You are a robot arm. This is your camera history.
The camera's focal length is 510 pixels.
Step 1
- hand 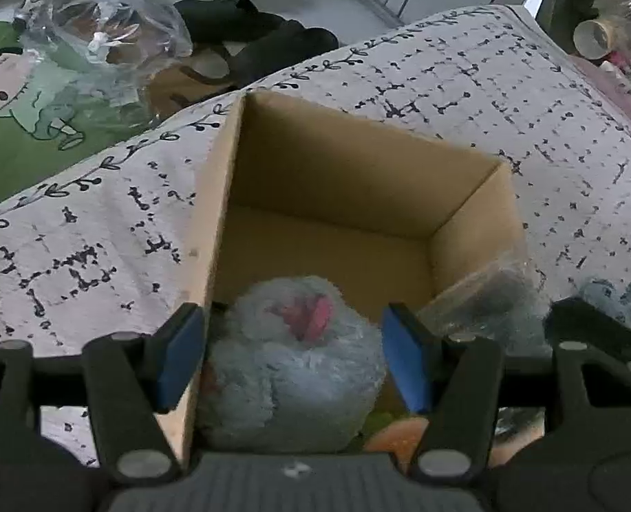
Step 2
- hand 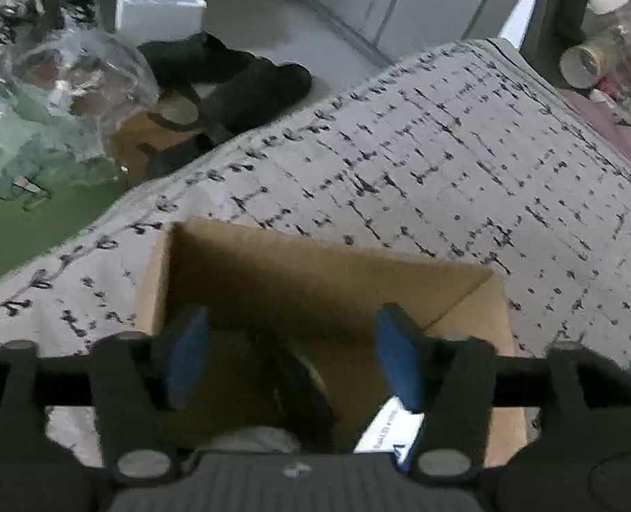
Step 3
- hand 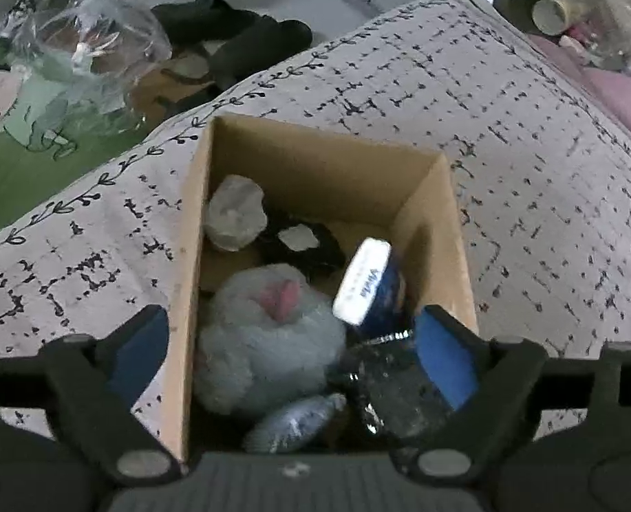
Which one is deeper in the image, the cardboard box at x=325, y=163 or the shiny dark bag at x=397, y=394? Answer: The cardboard box.
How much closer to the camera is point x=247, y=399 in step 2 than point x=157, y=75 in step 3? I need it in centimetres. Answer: 71.7cm.
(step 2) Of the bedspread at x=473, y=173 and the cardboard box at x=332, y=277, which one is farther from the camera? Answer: The bedspread.
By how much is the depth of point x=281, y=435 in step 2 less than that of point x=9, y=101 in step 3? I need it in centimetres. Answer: 64.7cm.
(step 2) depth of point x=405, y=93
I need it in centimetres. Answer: Approximately 42.8cm.
